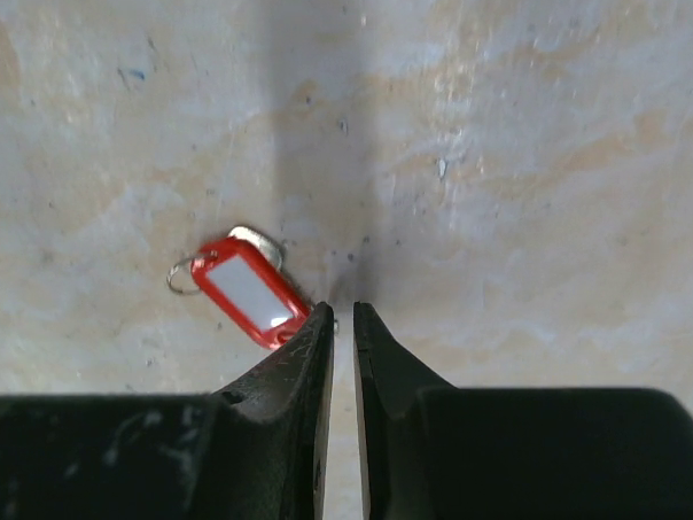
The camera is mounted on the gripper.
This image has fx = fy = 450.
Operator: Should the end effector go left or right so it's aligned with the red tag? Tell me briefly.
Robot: That's left.
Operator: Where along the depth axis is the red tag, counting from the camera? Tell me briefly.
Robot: I'd say 14.1 centimetres.
